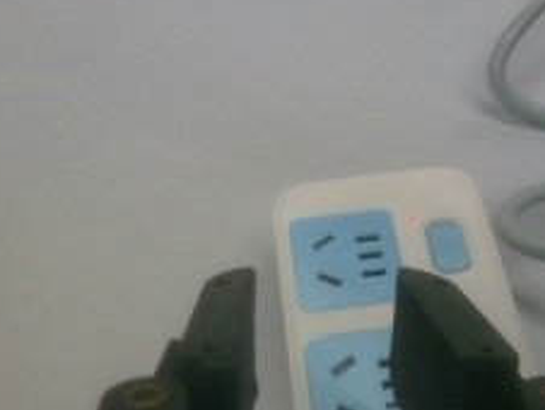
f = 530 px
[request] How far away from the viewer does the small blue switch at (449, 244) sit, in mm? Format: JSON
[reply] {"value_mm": 168}
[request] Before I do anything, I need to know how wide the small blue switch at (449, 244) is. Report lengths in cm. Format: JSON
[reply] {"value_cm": 1.3}
